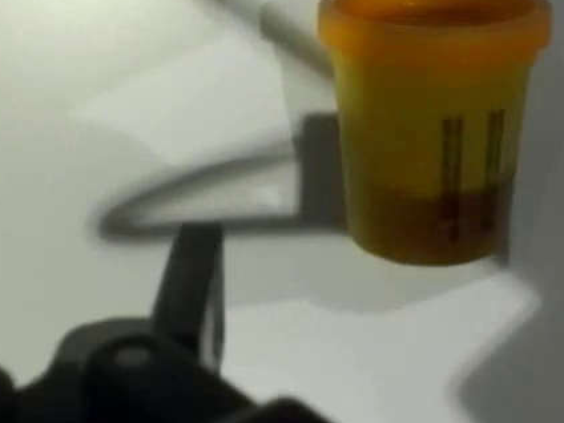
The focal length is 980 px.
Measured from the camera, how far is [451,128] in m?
0.206

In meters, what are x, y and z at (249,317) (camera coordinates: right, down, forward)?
(-0.009, 0.028, 0.264)

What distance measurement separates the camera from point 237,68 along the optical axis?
243 mm

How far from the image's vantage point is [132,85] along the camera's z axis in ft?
0.806

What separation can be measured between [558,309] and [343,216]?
0.062m

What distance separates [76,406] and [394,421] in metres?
0.168

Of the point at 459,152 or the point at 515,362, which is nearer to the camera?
the point at 459,152

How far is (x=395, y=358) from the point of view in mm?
265

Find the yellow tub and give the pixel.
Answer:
(432, 135)

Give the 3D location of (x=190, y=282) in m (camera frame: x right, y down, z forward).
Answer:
(-0.013, 0.010, 0.137)

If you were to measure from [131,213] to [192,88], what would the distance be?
0.037m

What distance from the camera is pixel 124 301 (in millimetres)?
265

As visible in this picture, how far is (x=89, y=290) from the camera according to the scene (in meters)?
0.265

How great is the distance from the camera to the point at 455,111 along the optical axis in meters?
0.205

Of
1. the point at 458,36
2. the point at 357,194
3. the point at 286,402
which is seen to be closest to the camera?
the point at 286,402

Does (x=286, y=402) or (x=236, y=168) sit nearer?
(x=286, y=402)

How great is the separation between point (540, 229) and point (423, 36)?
0.254 ft

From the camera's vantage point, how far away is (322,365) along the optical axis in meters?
0.267
